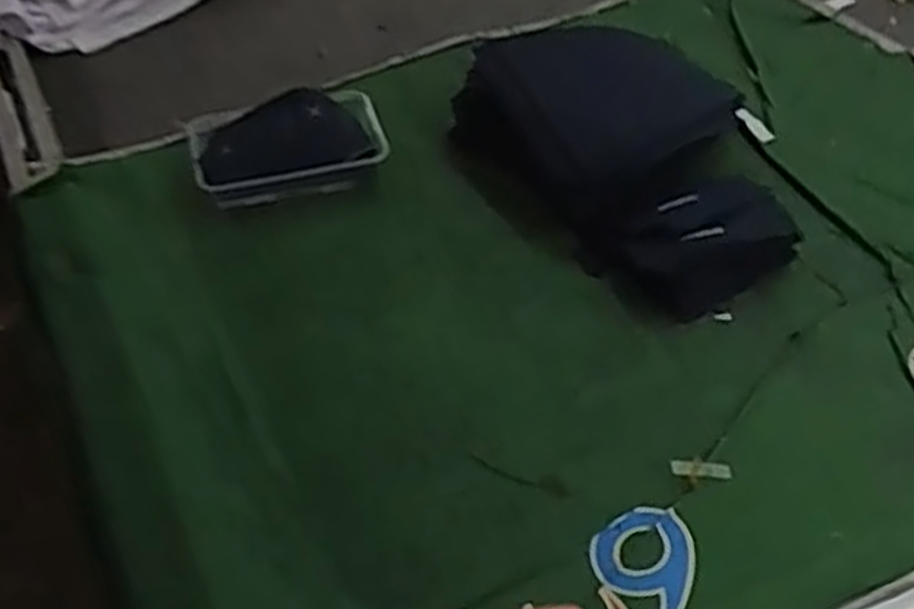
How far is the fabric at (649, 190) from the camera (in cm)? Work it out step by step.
Opposite edges: (497, 39), (767, 276)
True size ≈ 32.0 cm
Size in the image = sqrt((767 - 497)^2 + (276 - 39)^2) = 359 px
Focal length ≈ 1000 px
Depth = focal length * true size / size in the image = 1000 * 32.0 / 359 = 89.1 cm
